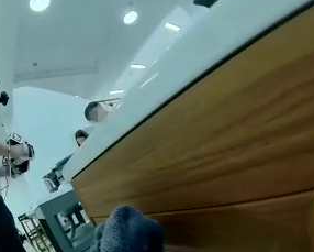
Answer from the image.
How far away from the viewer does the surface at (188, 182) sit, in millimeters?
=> 103 mm.
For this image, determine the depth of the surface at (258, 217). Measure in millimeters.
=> 79 mm.
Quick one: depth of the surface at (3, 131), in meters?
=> 2.68 m.
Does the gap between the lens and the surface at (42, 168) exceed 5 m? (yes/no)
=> No.
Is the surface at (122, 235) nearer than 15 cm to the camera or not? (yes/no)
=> Yes.
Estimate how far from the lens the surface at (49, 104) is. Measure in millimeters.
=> 3526 mm.
